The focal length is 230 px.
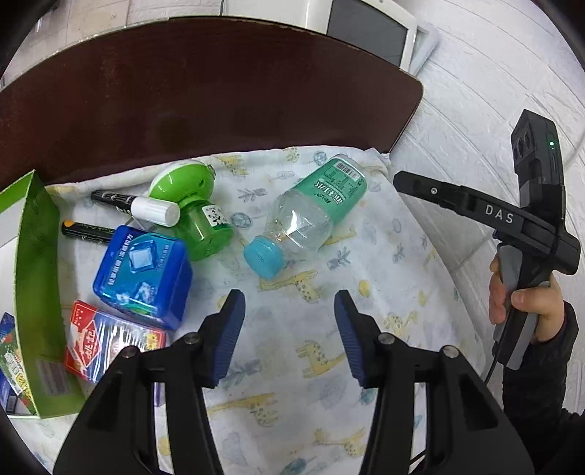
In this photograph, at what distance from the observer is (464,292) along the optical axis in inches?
12.33

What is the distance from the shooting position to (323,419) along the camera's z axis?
13.2 cm

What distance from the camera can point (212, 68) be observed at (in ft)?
0.401

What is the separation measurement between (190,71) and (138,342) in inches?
7.49

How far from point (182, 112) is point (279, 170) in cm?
13.1

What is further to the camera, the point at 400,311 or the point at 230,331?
the point at 400,311

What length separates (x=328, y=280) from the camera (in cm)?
20.3

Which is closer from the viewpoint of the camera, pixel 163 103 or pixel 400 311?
pixel 163 103

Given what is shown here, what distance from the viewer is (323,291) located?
196 millimetres

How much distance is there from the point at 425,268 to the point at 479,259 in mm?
153

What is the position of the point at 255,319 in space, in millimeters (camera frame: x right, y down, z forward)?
(-30, 62, 165)

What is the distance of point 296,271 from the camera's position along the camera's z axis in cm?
19.9

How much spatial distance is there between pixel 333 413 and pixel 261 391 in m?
0.062

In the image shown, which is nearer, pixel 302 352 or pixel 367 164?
pixel 302 352

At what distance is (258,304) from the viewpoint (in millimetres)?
172

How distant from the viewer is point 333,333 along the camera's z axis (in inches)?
6.95

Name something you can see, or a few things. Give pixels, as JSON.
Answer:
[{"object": "box", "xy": [33, 256]}]

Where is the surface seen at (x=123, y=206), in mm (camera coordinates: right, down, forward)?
(-140, -27, 144)
